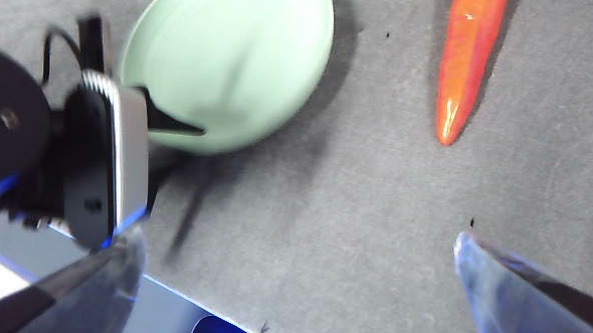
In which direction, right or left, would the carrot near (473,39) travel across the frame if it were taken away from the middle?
right

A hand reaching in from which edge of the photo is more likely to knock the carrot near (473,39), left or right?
right

